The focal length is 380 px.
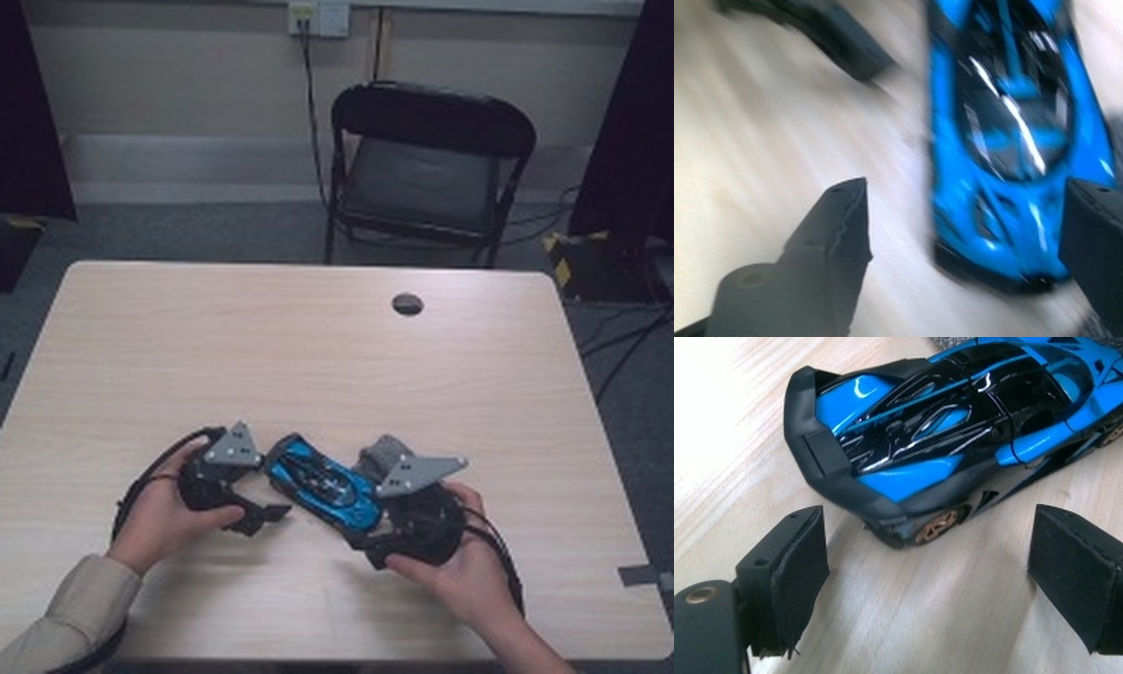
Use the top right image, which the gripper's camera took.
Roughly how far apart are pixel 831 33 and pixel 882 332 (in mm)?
116

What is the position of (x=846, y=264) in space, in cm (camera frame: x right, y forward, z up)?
(-1.0, 7.8, -2.0)

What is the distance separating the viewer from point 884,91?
184mm

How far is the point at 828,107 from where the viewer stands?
18.4cm

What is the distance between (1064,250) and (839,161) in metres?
0.104

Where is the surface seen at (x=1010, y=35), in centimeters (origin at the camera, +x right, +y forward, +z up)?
(4.5, 15.1, 5.3)

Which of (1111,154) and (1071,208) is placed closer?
(1071,208)

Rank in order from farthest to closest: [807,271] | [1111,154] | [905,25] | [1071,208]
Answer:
1. [905,25]
2. [1111,154]
3. [1071,208]
4. [807,271]

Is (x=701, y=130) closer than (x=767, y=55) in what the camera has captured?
Yes

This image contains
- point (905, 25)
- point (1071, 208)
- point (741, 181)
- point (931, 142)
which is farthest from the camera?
point (905, 25)

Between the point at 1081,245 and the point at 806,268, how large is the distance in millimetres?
60

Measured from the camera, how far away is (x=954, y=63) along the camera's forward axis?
0.492 feet

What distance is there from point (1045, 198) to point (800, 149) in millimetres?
108

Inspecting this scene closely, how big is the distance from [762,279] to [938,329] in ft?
0.264

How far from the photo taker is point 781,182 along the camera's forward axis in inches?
6.56

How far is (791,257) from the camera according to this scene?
6.7cm

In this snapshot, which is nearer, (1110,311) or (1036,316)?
(1110,311)

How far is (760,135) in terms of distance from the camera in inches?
7.14

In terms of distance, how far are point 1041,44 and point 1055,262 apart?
0.086 m

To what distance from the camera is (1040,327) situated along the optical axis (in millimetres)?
121

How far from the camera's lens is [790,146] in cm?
17.6

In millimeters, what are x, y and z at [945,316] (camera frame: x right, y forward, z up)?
(16, 128, -51)

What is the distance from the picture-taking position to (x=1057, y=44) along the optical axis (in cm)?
14.6
